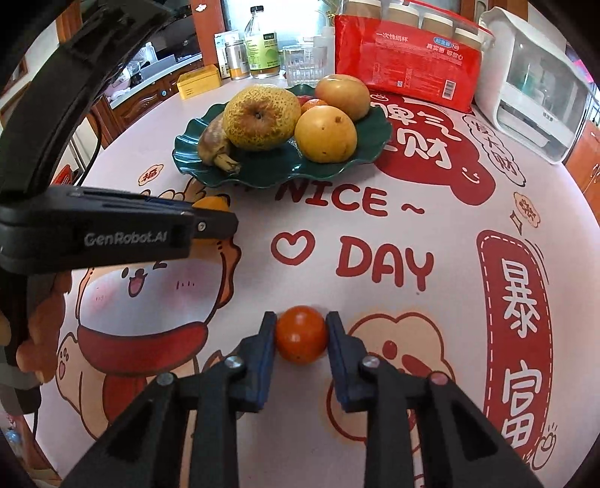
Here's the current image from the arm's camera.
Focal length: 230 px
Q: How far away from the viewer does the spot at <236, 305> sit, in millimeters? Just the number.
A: 138
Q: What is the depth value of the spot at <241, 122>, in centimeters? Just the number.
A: 16.5
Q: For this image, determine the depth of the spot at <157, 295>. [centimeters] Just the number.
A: 14.3
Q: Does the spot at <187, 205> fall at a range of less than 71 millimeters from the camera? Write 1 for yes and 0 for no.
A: 0
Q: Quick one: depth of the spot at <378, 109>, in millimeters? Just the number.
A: 219
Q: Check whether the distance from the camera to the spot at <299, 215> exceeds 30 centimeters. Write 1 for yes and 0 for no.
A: 0
